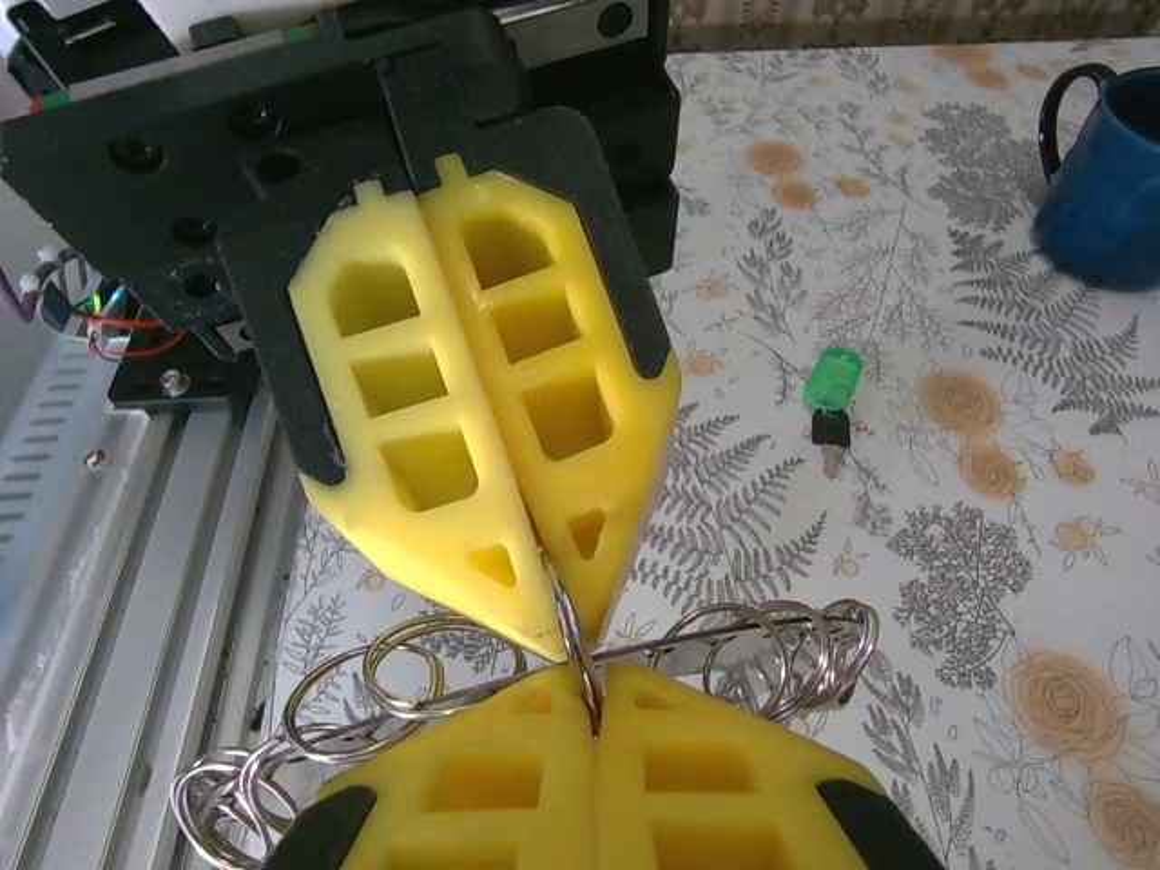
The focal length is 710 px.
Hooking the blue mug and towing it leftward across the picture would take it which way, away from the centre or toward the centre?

Toward the centre

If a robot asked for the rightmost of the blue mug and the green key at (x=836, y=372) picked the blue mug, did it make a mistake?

No

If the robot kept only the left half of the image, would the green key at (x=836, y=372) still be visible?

No

